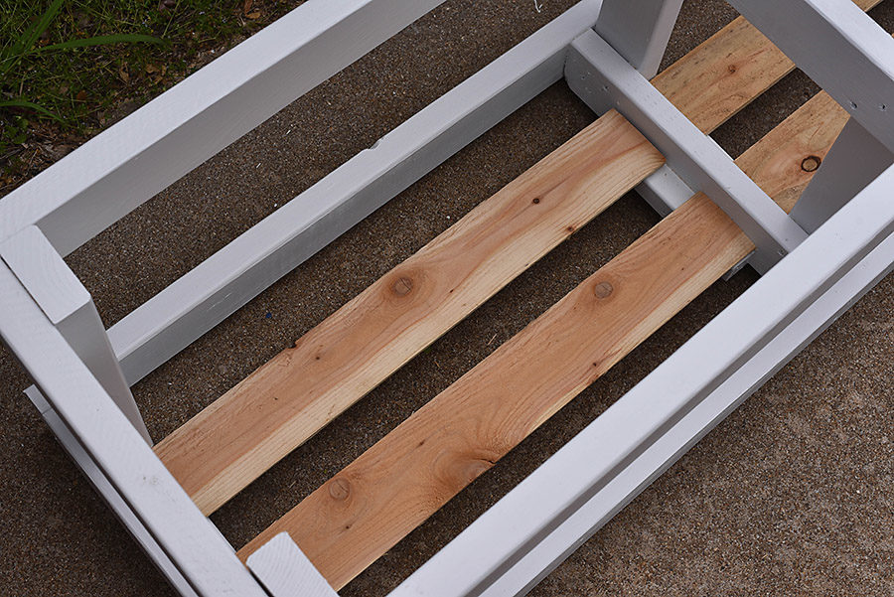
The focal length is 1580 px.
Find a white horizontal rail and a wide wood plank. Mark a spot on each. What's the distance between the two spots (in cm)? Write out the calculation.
White horizontal rail: pixel (680, 144), depth ≈ 172.5 cm
Wide wood plank: pixel (541, 368), depth ≈ 165.1 cm
Gap across the image ≈ 28.8 cm
Depth gap = 172.5 - 165.1 = 7.4 cm
Straight-line distance = sqrt(gap across the image^2 + depth gap^2) = sqrt(28.8^2 + 7.4^2) = 29.7 cm
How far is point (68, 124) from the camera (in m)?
1.863
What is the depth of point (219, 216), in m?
1.811
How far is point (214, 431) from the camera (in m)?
1.625
